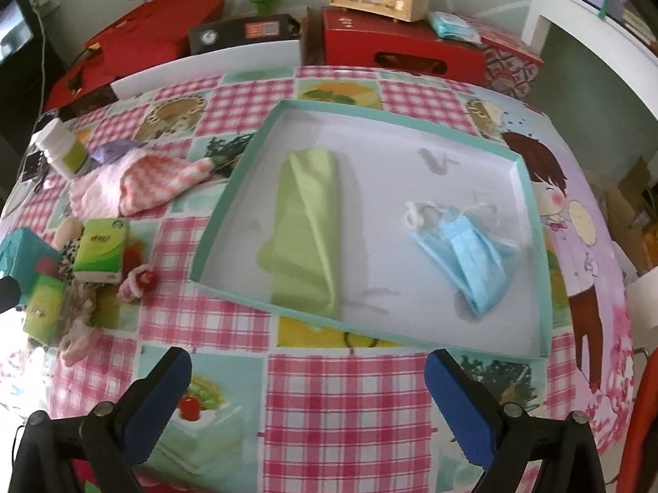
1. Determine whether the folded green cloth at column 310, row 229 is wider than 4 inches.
No.
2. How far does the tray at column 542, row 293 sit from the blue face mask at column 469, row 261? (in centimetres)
I get 8.4 centimetres.
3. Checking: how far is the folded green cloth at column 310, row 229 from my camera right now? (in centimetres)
About 23.3 centimetres from the camera.
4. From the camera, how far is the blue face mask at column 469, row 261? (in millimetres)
I'd say 192 millimetres.
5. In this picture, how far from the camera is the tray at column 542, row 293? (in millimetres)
It's about 178 millimetres away.
